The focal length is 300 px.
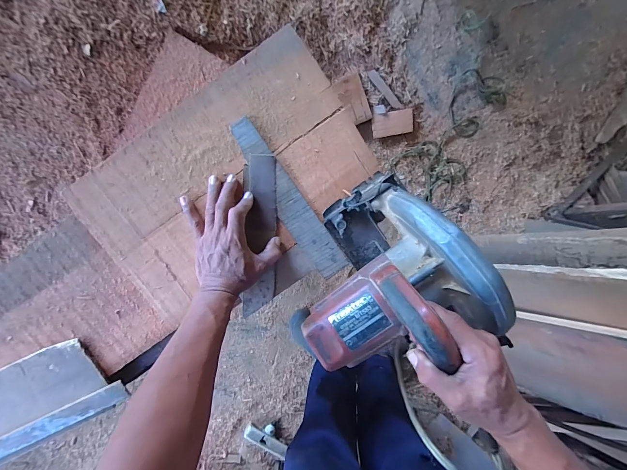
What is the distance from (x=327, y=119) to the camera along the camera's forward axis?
430 millimetres

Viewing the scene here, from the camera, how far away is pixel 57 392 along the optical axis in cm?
49.7

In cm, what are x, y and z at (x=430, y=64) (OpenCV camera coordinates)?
(34.7, -50.6, 87.7)

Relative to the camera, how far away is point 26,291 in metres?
0.470

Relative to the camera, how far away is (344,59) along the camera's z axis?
859 millimetres

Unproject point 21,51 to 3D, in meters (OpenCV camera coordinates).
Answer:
(-0.633, -0.398, 0.640)

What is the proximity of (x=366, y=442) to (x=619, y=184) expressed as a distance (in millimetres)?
1072

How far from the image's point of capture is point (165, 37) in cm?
70.3

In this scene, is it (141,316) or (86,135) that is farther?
(86,135)

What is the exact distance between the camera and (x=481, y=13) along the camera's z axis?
2.933ft

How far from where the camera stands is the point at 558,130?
0.950 m

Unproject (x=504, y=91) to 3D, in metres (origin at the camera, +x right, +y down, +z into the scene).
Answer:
(0.574, -0.432, 0.894)

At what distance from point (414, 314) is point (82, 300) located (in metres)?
0.513

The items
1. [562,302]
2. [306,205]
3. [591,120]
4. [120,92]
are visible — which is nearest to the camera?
[306,205]

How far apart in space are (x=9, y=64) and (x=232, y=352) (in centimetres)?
96.0

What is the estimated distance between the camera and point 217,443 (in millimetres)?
1113

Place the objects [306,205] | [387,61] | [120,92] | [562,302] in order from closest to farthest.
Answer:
[306,205]
[562,302]
[120,92]
[387,61]

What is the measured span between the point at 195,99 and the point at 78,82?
510 millimetres

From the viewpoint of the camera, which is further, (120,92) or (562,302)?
(120,92)

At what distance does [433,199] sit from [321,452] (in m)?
0.755

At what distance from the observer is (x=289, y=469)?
62.8cm

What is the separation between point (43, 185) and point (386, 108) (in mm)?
1010

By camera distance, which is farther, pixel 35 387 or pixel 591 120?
pixel 591 120
